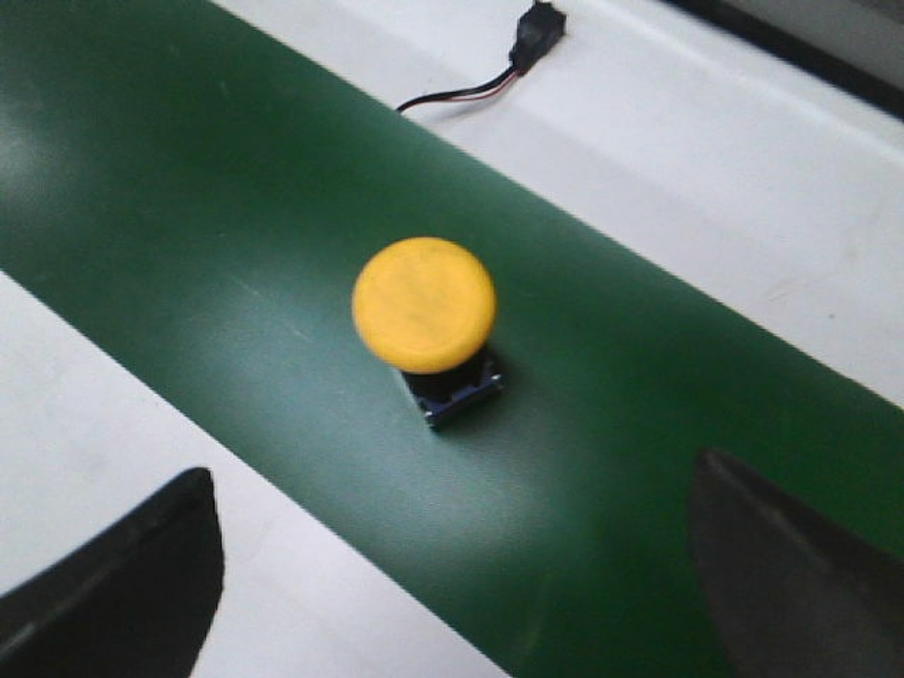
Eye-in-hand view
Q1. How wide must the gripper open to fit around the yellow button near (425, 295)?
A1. 3.5 centimetres

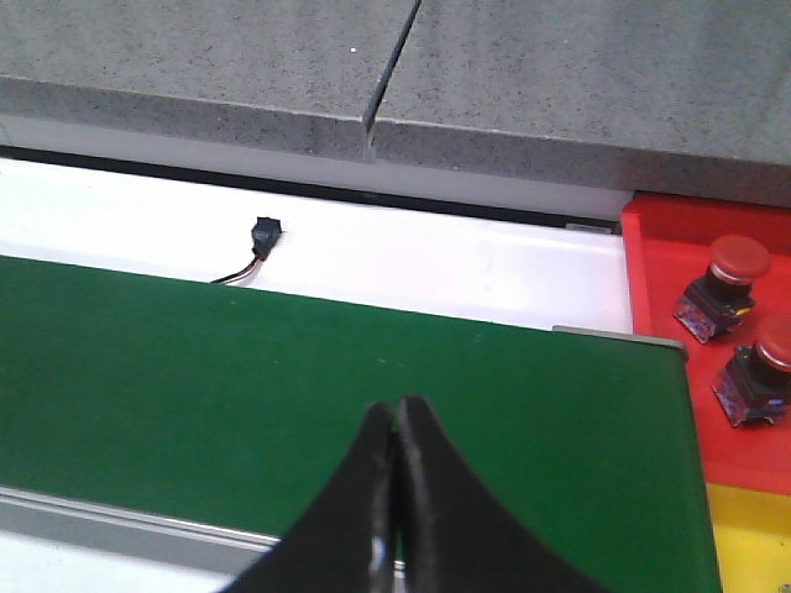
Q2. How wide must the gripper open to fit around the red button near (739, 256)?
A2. 3.7 centimetres

